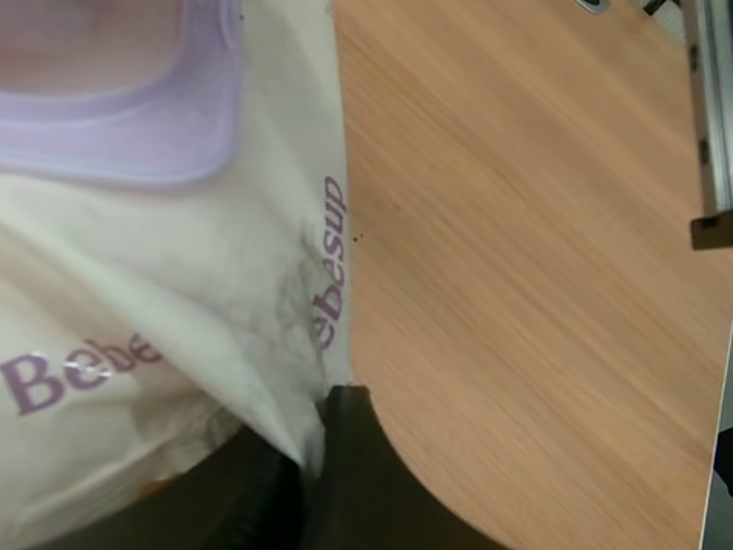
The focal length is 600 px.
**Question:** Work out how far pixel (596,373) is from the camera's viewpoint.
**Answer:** 247 mm

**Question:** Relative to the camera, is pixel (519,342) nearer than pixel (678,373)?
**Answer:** yes

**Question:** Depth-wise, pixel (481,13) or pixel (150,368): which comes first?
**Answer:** pixel (150,368)

